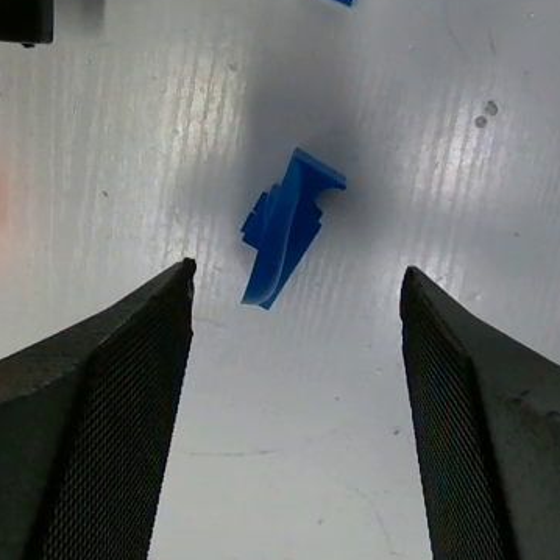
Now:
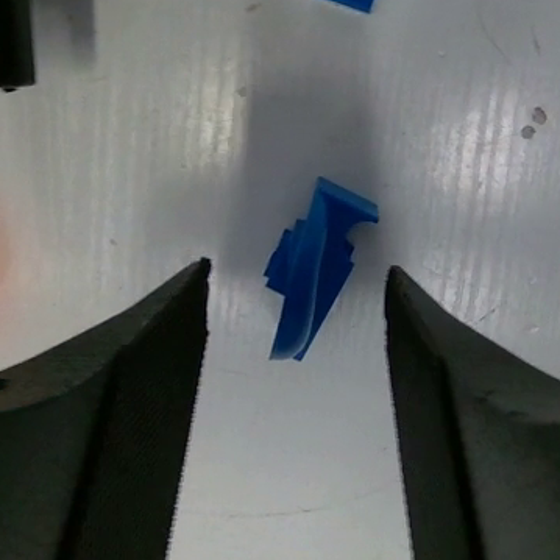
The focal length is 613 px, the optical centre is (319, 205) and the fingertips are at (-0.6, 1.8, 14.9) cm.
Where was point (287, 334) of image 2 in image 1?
[257, 284]
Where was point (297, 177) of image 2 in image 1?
[275, 145]
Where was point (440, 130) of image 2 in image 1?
[405, 114]
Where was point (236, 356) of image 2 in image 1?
[209, 306]
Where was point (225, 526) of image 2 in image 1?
[186, 463]
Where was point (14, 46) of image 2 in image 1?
[39, 7]
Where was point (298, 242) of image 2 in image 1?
[273, 204]
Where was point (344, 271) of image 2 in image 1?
[312, 231]
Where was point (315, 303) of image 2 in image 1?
[285, 258]
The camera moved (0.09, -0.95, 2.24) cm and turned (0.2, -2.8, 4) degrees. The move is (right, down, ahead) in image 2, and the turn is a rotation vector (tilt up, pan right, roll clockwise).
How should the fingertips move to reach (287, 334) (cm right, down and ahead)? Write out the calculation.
Match in image 1: (257, 284)
Lens distortion: small
Corrected for the turn = (257, 284) rotated by (-0.2, 2.8, -4) degrees = (293, 289)
Shift in y = 289 - 334 = -45 px
Pixels from centre = 289 - 205 = 84 px
Depth = (focal length × move down - pixels from centre × move ahead) / shift = (613 × (-0.95) - 84 × 2.24) / (-45) = (-582.35 - 188.16) / (-45) = -770.51 / (-45) = 17.1 cm
Right of the camera = (x - centre x) × depth / focal length = (287 - 319) × 17.1 / 613 = -0.9 cm
Down from the camera = (y - centre y) × depth / focal length = (334 - 205) × 17.1 / 613 = 3.6 cm
Offset = (right, down, depth) - fingertips = (-0.9, 3.6, 17.1) - (-0.6, 1.8, 14.9) = (-0.3, 1.8, 2.2) cm
If I closed now, would that point be between the fingertips? no
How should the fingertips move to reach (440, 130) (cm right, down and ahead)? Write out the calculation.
Match in image 1: (405, 114)
Lens distortion: small
Corrected for the turn = (405, 114) rotated by (-0.2, 2.8, -4) degrees = (429, 109)
Shift in y = 109 - 130 = -21 px
Pixels from centre = 109 - 205 = -96 px
Depth = (focal length × move down - pixels from centre × move ahead) / shift = (613 × (-0.95) - (-96) × 2.24) / (-21) = (-582.35 - (-215.04)) / (-21) = -367.31 / (-21) = 17.5 cm
Right of the camera = (x - centre x) × depth / focal length = (440 - 319) × 17.5 / 613 = 3.5 cm
Down from the camera = (y - centre y) × depth / focal length = (130 - 205) × 17.5 / 613 = -2.1 cm
Offset = (right, down, depth) - fingertips = (3.5, -2.1, 17.5) - (-0.6, 1.8, 14.9) = (4.1, -3.9, 2.6) cm
If I closed now, would that point be between the fingertips? no
